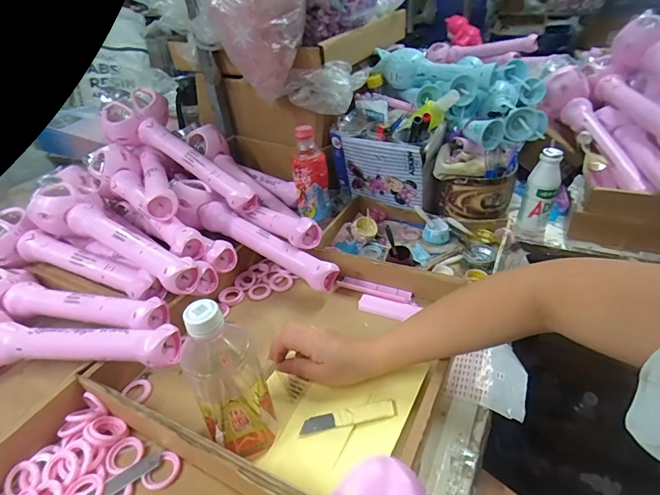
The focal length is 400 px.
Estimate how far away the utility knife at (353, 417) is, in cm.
43.8
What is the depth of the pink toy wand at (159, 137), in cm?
72.3
